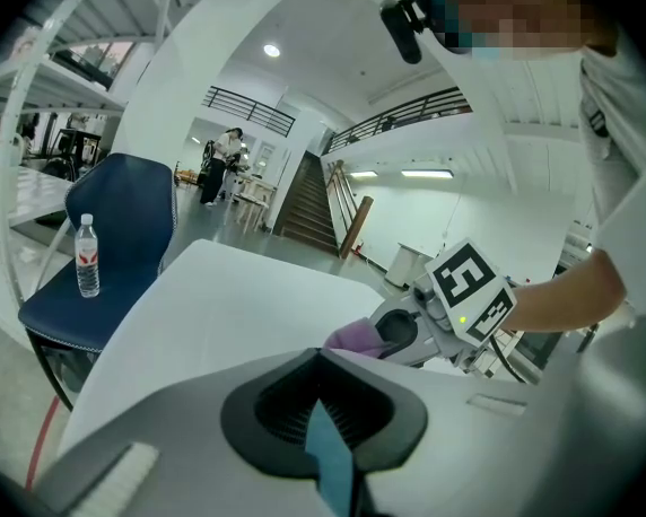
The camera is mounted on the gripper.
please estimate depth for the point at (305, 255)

Close to 2.45 meters.

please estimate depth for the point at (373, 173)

Close to 4.23 meters.

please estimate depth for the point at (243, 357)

Close to 0.16 meters.

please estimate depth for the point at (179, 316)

Close to 0.16 meters.

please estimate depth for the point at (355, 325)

Close to 0.20 meters.

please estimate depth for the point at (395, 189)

Close to 3.87 meters.

